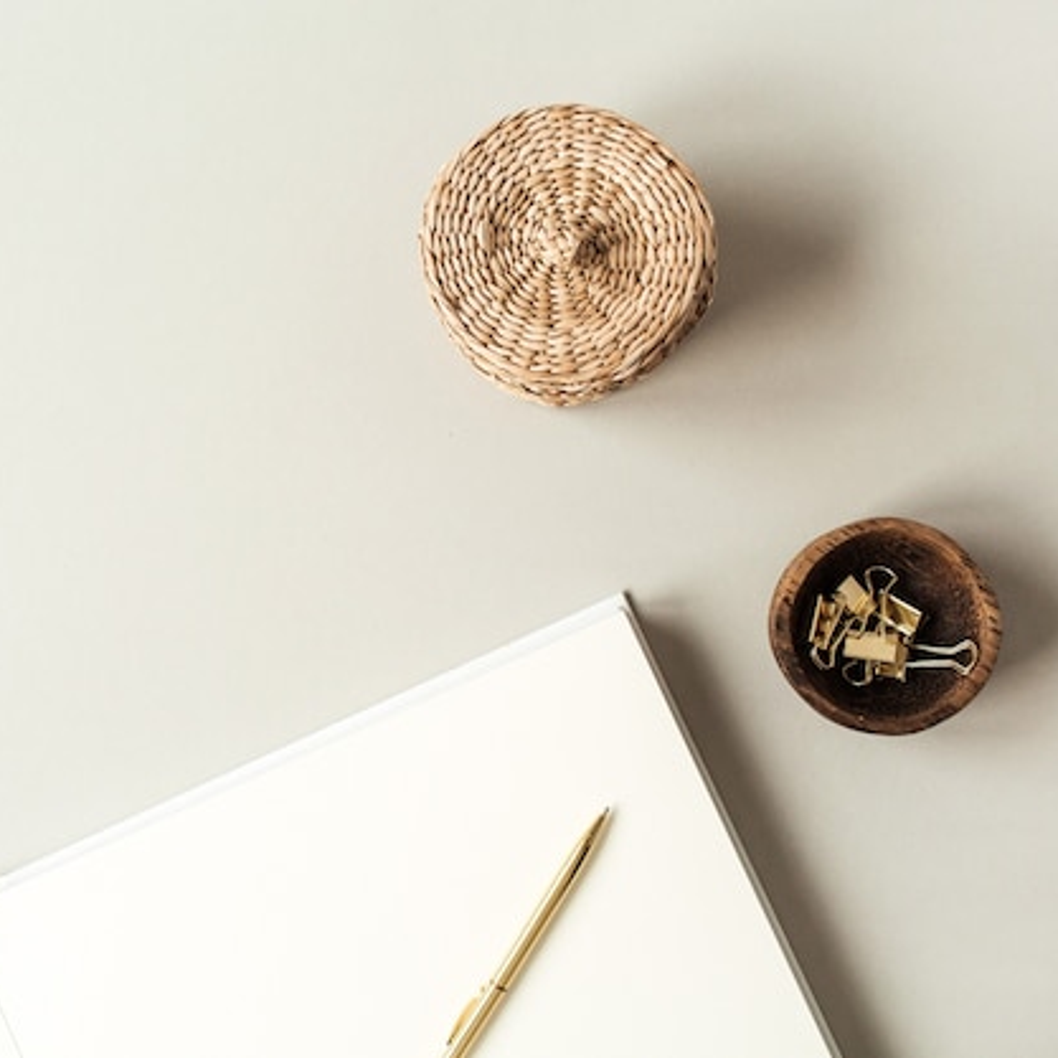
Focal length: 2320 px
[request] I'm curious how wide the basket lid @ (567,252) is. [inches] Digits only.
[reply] 4.1
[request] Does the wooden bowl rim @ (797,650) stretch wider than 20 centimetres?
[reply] No.
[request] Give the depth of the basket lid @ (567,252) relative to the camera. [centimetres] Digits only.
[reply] 81.6
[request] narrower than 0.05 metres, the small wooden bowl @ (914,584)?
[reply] No.
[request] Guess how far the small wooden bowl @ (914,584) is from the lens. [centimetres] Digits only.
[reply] 84.4
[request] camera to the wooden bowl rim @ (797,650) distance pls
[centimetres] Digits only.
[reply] 82.7
